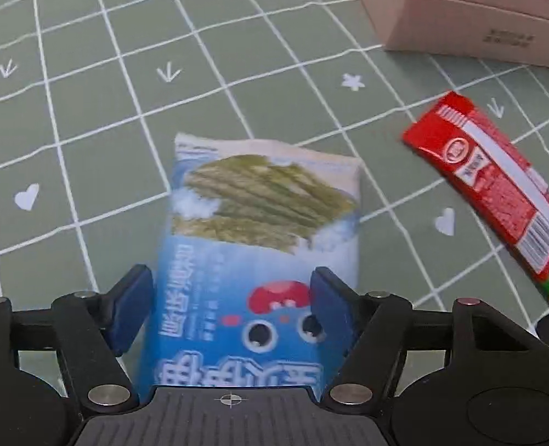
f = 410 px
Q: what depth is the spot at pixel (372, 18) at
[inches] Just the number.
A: 10.0
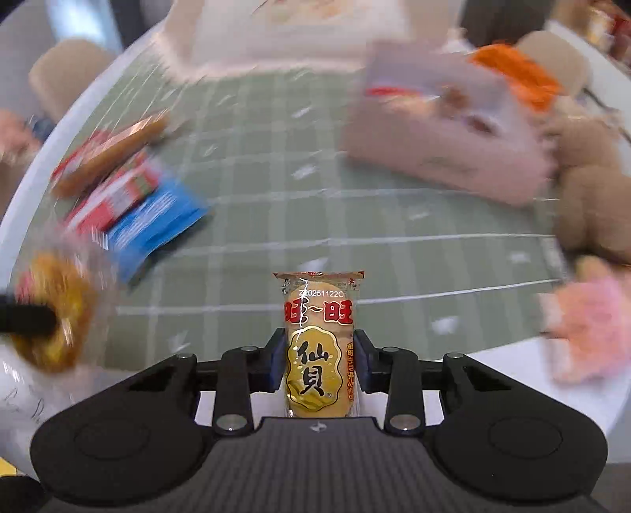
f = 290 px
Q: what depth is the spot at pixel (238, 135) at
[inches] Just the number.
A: 11.3
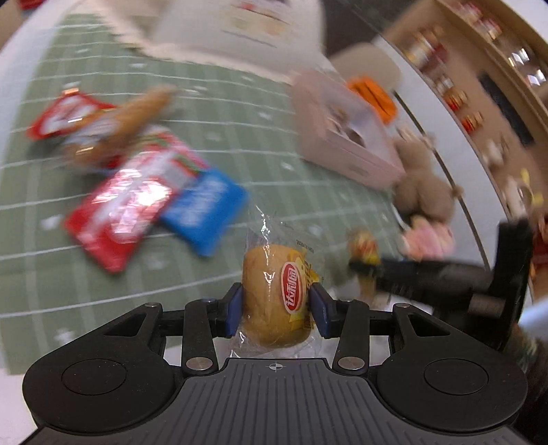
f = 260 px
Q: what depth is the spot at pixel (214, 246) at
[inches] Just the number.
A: 9.6
